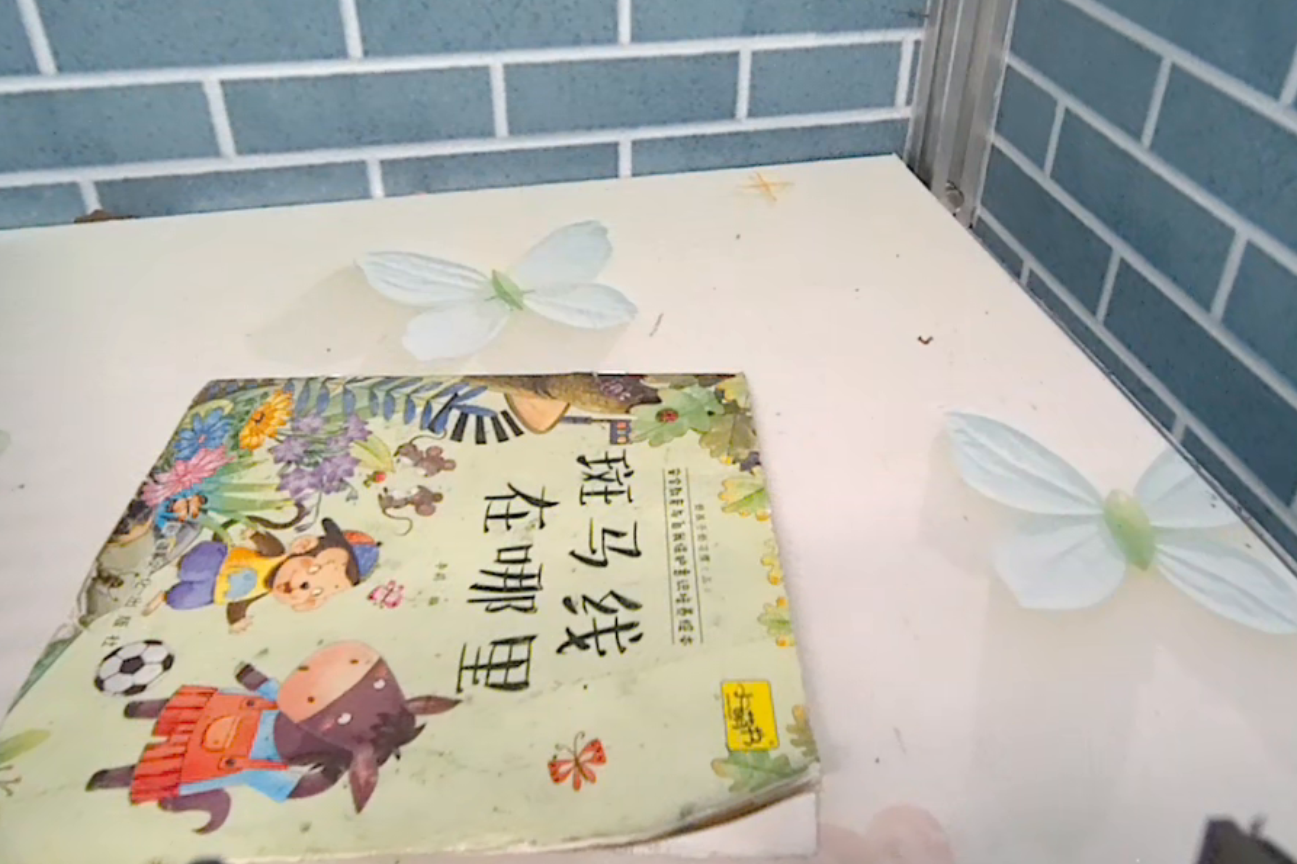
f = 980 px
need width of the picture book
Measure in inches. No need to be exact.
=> Approximately 7 inches.
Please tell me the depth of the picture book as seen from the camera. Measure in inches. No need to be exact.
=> Looks like 10 inches.
